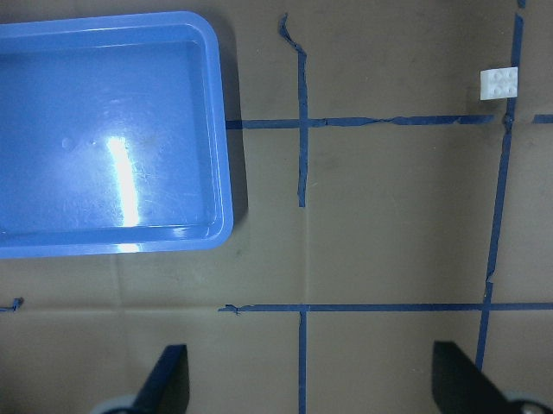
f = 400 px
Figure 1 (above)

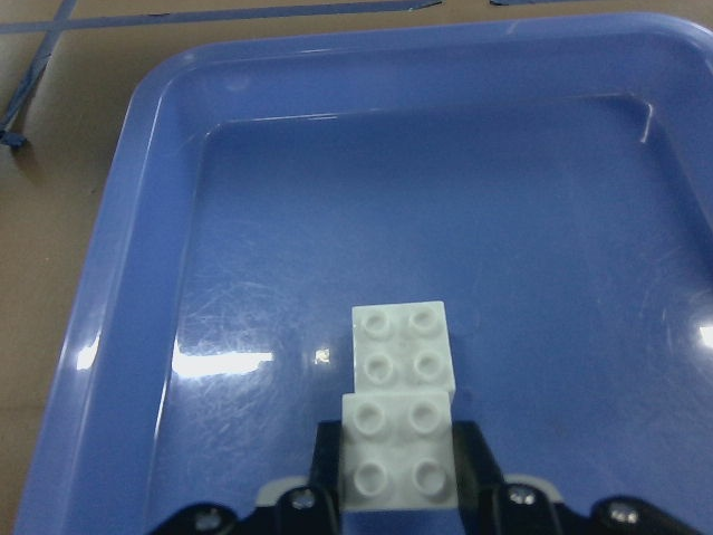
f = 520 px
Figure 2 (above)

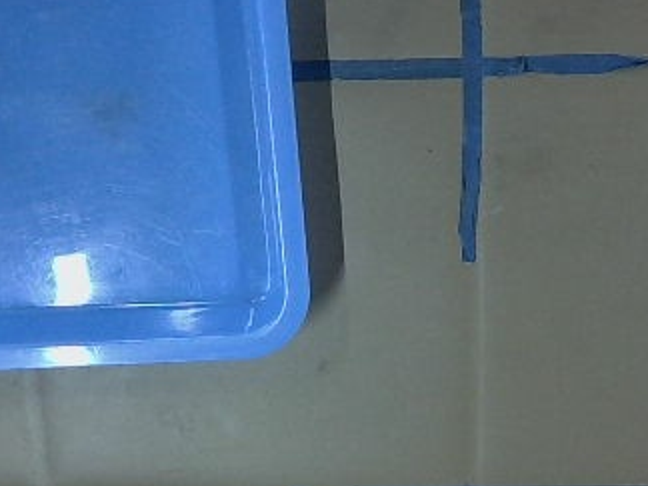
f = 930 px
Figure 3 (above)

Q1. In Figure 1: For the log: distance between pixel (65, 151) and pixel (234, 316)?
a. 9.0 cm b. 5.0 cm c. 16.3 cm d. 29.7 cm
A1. d. 29.7 cm

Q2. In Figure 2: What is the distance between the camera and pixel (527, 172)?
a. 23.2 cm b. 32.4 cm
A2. a. 23.2 cm

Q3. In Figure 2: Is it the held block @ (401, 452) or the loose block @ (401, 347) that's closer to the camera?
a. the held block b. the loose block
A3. a. the held block

